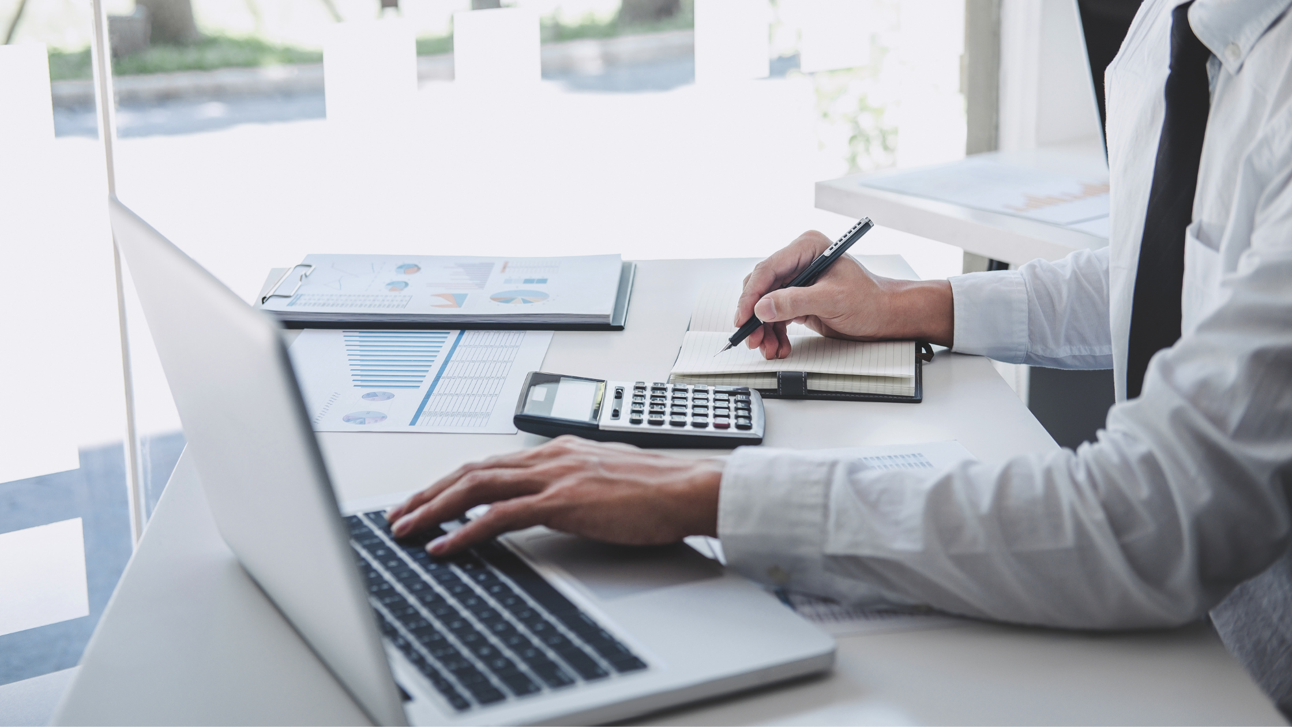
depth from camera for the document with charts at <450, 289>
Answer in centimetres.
132.5cm

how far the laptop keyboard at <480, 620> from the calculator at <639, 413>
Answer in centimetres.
26.2cm

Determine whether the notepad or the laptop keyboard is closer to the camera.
the laptop keyboard

